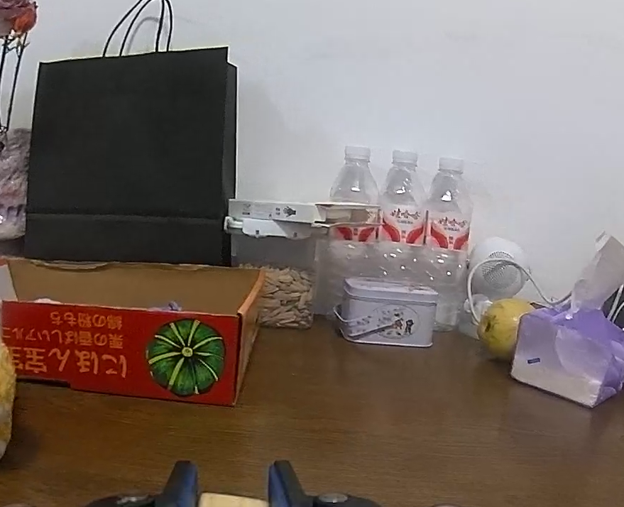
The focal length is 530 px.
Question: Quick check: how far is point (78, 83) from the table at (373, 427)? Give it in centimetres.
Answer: About 51.5 cm apart.

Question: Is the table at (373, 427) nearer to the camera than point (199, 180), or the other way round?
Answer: The nearer one is the table at (373, 427).

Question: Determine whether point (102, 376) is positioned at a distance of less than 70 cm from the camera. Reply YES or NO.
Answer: YES

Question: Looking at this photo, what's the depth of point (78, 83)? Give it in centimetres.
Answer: About 57.9 cm from the camera.

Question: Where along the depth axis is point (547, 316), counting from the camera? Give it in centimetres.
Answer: Point (547, 316) sits about 47.8 cm away.

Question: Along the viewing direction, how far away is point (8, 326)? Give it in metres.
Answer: I'd estimate 0.361 m.

